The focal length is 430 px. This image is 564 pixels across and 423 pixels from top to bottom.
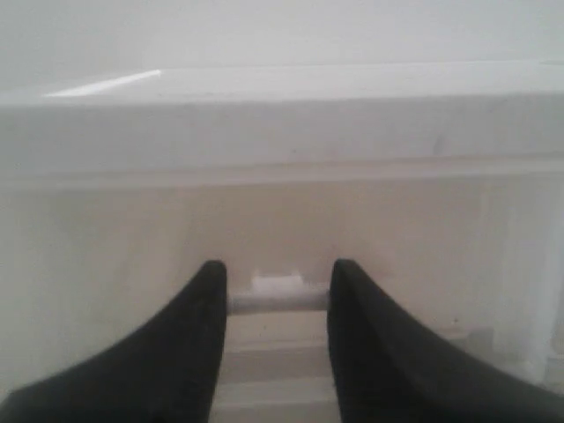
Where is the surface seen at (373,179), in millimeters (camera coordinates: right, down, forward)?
(29, -4, 134)

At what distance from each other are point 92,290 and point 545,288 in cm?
15.7

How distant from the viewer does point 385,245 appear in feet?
0.476

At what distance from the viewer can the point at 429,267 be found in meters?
0.149

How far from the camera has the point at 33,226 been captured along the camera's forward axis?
0.442 ft

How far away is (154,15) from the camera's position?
323 millimetres

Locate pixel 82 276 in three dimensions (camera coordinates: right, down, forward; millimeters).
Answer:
(-64, 27, 142)

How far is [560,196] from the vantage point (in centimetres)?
14.1

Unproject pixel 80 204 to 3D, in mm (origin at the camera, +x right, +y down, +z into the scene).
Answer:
(-61, 4, 133)

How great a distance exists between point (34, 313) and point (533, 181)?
0.545 feet

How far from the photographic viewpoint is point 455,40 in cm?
34.8

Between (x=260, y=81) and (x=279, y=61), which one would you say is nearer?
(x=260, y=81)

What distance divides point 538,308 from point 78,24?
0.334m

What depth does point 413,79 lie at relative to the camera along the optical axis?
0.939 feet

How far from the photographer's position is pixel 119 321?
5.85 inches

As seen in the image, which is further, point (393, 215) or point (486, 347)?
point (486, 347)

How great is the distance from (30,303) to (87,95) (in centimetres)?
21.5

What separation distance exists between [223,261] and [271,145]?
0.156ft

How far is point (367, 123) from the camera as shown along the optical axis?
0.118 m

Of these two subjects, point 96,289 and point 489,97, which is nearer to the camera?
point 489,97

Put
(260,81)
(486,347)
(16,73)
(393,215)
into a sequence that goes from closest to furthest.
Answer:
(393,215) < (486,347) < (260,81) < (16,73)

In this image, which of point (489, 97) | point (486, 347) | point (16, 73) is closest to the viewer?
point (489, 97)

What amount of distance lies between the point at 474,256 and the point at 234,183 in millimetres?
85
